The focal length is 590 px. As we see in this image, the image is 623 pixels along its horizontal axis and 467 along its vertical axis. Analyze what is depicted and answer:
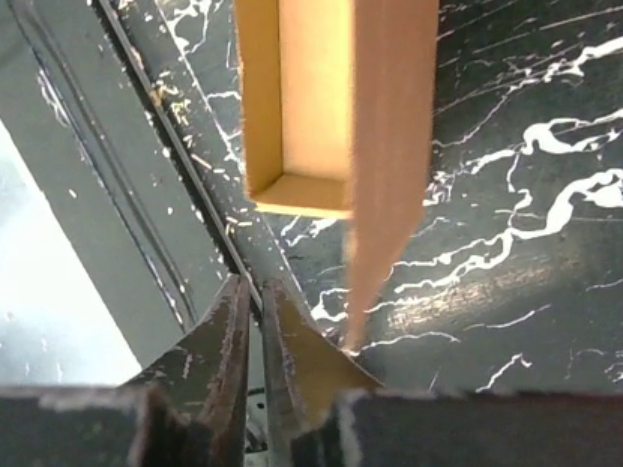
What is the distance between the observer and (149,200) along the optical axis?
422mm

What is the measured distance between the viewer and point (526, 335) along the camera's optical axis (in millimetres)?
384

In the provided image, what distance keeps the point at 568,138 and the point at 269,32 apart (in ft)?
0.591

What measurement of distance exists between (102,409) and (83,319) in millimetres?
483

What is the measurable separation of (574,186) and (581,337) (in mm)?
96

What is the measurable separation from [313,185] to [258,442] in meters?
0.221

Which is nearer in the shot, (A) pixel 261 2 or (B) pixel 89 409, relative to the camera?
(B) pixel 89 409

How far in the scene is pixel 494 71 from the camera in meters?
0.333

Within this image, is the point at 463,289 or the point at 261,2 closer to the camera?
the point at 261,2

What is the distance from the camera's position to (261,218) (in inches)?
16.14

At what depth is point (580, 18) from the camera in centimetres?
31.3

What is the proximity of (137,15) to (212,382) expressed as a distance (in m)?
0.354

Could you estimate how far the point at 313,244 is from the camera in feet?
1.317

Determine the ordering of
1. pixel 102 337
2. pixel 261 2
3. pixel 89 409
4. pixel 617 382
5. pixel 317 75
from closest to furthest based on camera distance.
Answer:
1. pixel 89 409
2. pixel 261 2
3. pixel 317 75
4. pixel 617 382
5. pixel 102 337

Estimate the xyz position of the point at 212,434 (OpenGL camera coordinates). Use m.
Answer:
(-0.011, -0.022, -0.063)

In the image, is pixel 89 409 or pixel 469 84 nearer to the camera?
pixel 89 409

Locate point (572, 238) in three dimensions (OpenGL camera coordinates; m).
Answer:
(0.152, -0.002, -0.355)

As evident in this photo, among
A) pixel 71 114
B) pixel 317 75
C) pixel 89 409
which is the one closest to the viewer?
pixel 89 409

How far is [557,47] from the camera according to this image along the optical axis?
0.321m

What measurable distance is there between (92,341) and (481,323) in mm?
311

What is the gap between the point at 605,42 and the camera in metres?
0.314

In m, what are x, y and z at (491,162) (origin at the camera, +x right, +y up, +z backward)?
(0.105, 0.042, -0.352)

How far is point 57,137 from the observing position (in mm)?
420
